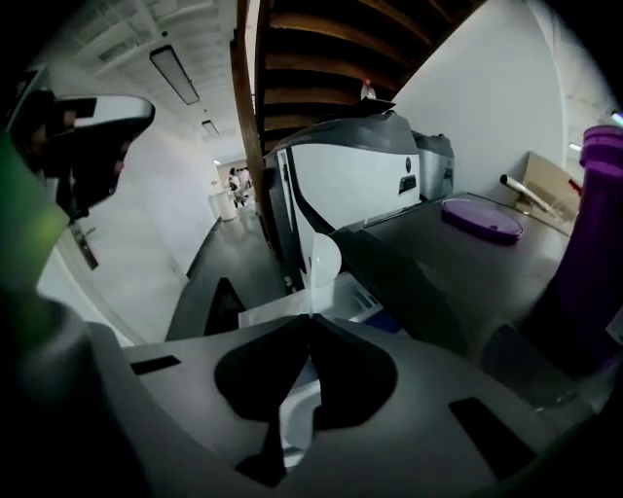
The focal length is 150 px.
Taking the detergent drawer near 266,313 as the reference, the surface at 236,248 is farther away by 6.4 ft.
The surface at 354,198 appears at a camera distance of 1.3 ft.
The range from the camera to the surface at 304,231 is 1.8 ft.
